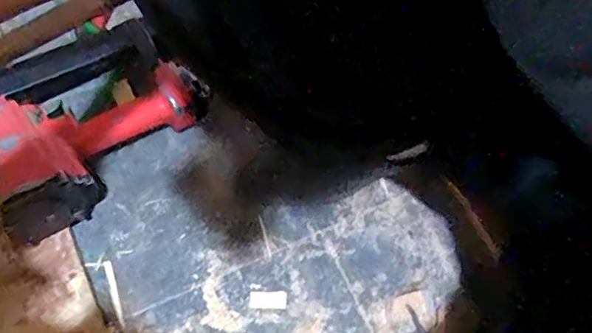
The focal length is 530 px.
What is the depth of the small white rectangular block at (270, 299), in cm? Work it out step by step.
Endpoints: (249, 299), (287, 299)
Real span ≈ 4.2 cm
Span in pixels = 287 - 249 = 38 px
Depth = focal length × real span / span in pixels = 530 × 4.2 / 38 = 58.6 cm
